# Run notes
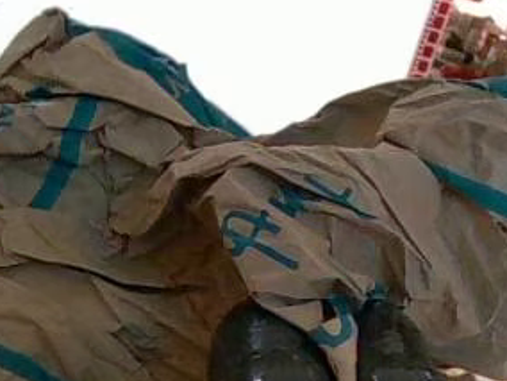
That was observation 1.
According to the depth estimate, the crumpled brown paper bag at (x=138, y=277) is 11.8 cm from the camera.
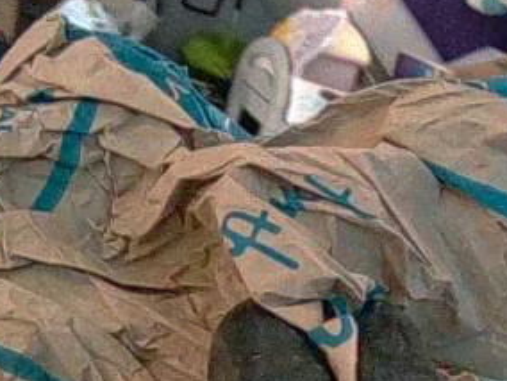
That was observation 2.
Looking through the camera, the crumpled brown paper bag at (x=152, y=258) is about 11.9 cm away.
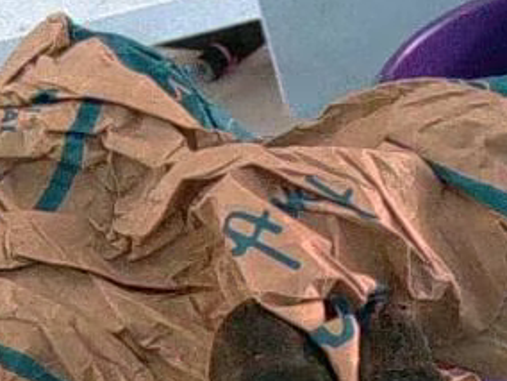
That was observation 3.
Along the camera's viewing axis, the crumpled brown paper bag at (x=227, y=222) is 9.9 cm out.
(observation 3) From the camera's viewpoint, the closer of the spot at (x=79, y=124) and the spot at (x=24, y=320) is the spot at (x=24, y=320).
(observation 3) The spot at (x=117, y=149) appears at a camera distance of 12.9 cm.
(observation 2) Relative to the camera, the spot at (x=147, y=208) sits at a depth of 12.1 cm.
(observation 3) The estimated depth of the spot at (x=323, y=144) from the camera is 13.5 cm.
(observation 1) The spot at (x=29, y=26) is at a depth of 14.7 cm.
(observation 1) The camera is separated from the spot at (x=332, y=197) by 10.4 cm.
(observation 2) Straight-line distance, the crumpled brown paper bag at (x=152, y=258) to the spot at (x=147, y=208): 0.9 cm.
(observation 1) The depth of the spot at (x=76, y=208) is 12.6 cm.
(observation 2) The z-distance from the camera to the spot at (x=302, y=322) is 8.6 cm.
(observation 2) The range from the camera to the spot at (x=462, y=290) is 11.0 cm.
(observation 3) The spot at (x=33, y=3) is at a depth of 80.6 cm.
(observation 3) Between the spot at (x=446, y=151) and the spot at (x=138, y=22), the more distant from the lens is the spot at (x=138, y=22).
